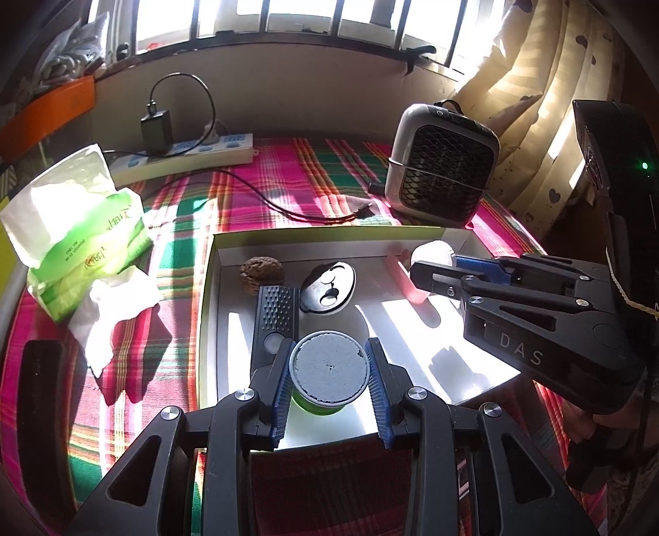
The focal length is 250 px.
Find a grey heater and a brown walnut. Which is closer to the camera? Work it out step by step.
Grey heater: pixel (443, 165), depth ~ 22.7 cm
Brown walnut: pixel (262, 270), depth ~ 16.6 cm
Comparison: 16.6 < 22.7
Closer: brown walnut
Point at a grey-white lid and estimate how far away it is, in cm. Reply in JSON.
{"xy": [328, 368], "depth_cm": 9.9}
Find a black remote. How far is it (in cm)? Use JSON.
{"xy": [275, 318], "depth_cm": 14.7}
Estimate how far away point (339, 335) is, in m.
0.108
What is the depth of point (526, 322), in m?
0.074
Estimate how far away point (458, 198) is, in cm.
24.5
